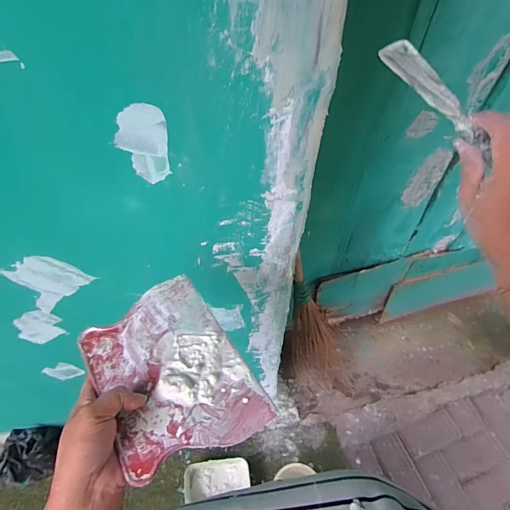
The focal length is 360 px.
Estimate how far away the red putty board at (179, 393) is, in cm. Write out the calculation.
Edges: (150, 288), (222, 448)
Actual span ≈ 19.0 cm
Apparent span = √((222 − 150)² + (448 − 288)²) = 175 px
Depth = focal length × actual span / apparent span = 360 × 19.0 / 175 = 39.1 cm
